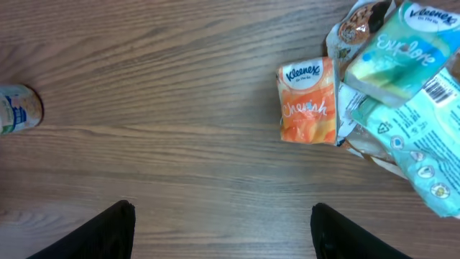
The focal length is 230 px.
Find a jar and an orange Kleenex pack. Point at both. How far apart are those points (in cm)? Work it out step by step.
Jar: pixel (17, 109), depth ≈ 31.3 cm
Orange Kleenex pack: pixel (307, 109), depth ≈ 21.0 cm
Offset in the image plane ≈ 35.7 cm
Depth offset = 31.3 − 21.0 = 10.3 cm
Straight-line distance = √(offset in the image plane² + depth offset²) = √(35.7² + 10.3²) = 37.2 cm
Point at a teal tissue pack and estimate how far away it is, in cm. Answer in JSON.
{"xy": [397, 49], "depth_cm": 17.2}
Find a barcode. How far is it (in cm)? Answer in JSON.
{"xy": [438, 91], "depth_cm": 18.1}
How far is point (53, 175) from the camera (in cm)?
38.3
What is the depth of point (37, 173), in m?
0.391
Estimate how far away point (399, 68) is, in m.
0.169
